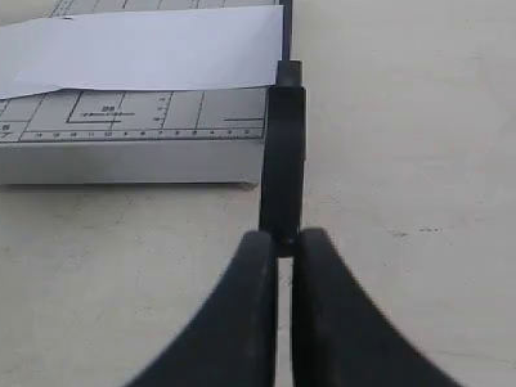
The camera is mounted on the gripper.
Which way should the gripper move sideways to get away from the paper at (110,53), left or right? -> right
Determine whether the gripper lies to the right or left of the trimmer board at (110,161) in image coordinates. -> right
Would going 10 centimetres forward take the gripper's fingertips beyond the trimmer board at (110,161)? -> no
